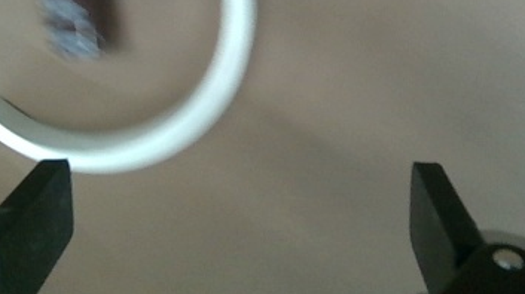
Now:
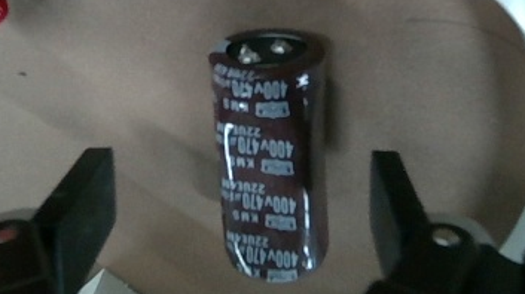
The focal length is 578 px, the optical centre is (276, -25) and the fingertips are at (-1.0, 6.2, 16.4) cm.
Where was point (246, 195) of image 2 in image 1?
[61, 8]
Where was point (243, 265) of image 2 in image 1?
[65, 53]
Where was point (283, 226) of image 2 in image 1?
[84, 26]
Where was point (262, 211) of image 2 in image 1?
[72, 17]
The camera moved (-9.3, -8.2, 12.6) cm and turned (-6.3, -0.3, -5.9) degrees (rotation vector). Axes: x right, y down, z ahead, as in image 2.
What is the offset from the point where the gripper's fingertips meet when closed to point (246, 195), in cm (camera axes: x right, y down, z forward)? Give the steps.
Same point in image 1: (61, 8)
Lens distortion: small
Corrected for the turn = (61, 8) rotated by (6.3, 0.3, 5.9) degrees = (65, -78)
Shift in y = -78 - 195 = -273 px
Pixels from centre = -78 - (-25) = -53 px
Depth = (focal length * move down - pixels from centre * move ahead) / shift = (578 * (-8.2) - (-53) * 12.6) / (-273) = (-4739.6 - (-667.8)) / (-273) = -4071.8 / (-273) = 14.9 cm
Right of the camera = (x - centre x) * depth / focal length = (246 - 276) * 14.9 / 578 = -0.8 cm
Down from the camera = (y - centre y) * depth / focal length = (195 - (-25)) * 14.9 / 578 = 5.7 cm
Offset = (right, down, depth) - fingertips = (-0.8, 5.7, 14.9) - (-1.0, 6.2, 16.4) = (0.2, -0.5, -1.5) cm
Would closing now pinch that exact spot? yes
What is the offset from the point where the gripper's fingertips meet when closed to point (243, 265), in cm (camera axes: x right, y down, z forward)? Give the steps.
Same point in image 1: (65, 53)
Lens distortion: small
Corrected for the turn = (65, 53) rotated by (6.3, 0.3, 5.9) degrees = (66, -33)
Shift in y = -33 - 265 = -298 px
Pixels from centre = -33 - (-25) = -8 px
Depth = (focal length * move down - pixels from centre * move ahead) / shift = (578 * (-8.2) - (-8) * 12.6) / (-298) = (-4739.6 - (-100.8)) / (-298) = -4638.8 / (-298) = 15.6 cm
Right of the camera = (x - centre x) * depth / focal length = (243 - 276) * 15.6 / 578 = -0.9 cm
Down from the camera = (y - centre y) * depth / focal length = (265 - (-25)) * 15.6 / 578 = 7.8 cm
Offset = (right, down, depth) - fingertips = (-0.9, 7.8, 15.6) - (-1.0, 6.2, 16.4) = (0.1, 1.6, -0.8) cm
Would closing now pinch that exact spot? maybe
